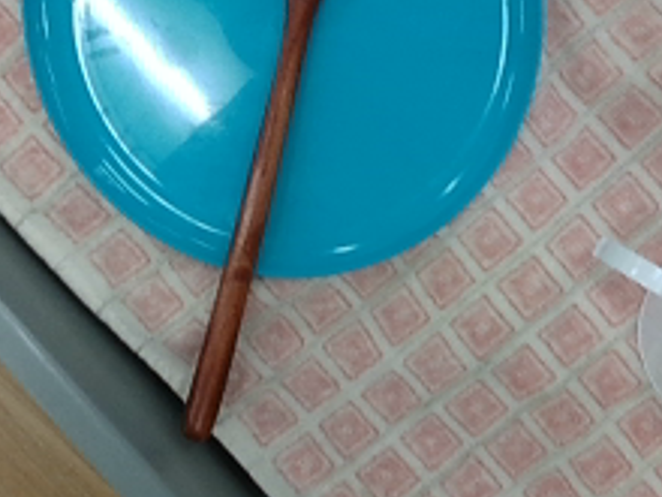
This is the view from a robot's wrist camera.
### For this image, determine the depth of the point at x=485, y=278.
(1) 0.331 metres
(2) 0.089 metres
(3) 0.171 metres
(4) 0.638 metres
1

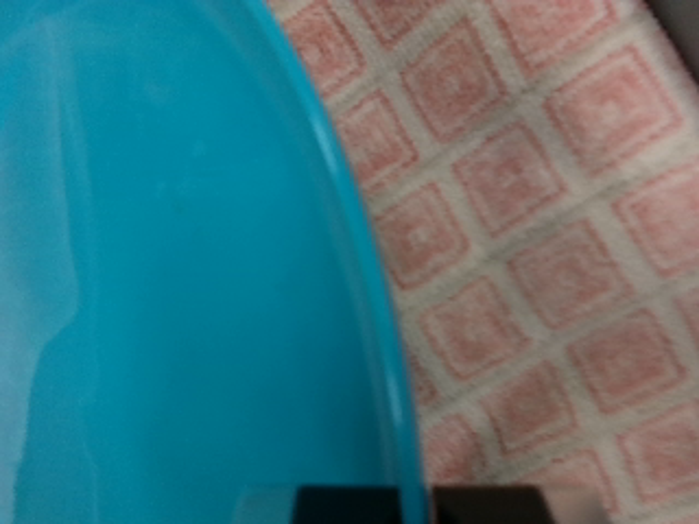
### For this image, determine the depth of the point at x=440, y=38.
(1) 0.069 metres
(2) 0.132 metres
2

